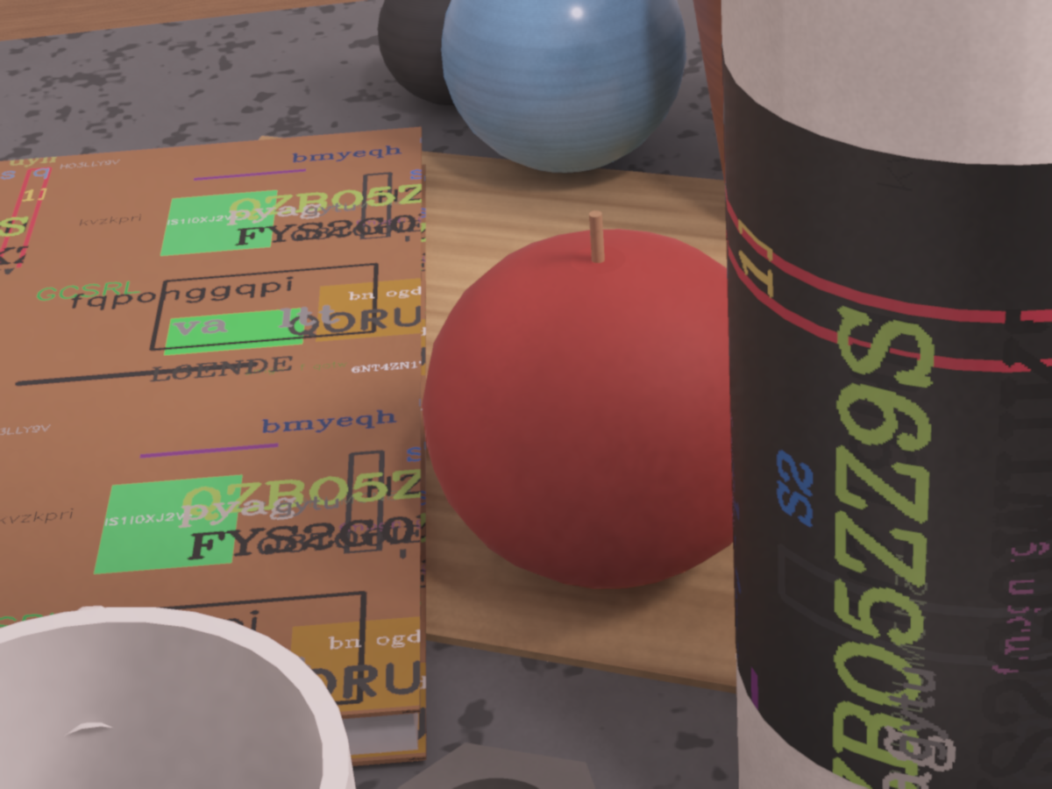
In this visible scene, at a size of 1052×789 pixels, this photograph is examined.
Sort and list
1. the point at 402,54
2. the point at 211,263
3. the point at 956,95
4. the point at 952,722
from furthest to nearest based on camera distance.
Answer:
1. the point at 402,54
2. the point at 211,263
3. the point at 952,722
4. the point at 956,95

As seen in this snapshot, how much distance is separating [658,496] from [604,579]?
2.6 cm

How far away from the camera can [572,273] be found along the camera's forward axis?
0.413m

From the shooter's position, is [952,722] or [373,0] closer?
[952,722]

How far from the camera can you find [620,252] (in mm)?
418

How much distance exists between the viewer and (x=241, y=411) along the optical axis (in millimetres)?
483

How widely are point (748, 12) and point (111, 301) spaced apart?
28.2 cm

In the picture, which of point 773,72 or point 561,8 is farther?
point 561,8

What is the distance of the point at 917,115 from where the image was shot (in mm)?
266

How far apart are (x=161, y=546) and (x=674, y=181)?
20.6 centimetres

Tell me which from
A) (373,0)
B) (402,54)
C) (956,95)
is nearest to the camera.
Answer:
(956,95)

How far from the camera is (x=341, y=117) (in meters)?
0.640

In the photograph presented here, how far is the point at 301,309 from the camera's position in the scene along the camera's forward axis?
51.9cm

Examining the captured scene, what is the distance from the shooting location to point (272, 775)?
0.281m

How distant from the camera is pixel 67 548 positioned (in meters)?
0.445

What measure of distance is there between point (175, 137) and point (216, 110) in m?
0.019

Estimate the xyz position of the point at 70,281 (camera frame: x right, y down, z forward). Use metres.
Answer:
(-0.114, -0.028, 0.539)

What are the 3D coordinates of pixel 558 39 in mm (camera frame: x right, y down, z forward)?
(8, -91, 552)

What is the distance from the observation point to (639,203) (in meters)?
0.578

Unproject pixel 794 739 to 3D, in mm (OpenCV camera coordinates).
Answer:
(43, 55, 339)

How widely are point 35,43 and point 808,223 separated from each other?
47.2 centimetres

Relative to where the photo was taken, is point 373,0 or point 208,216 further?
point 373,0

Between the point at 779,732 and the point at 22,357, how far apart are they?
240 mm
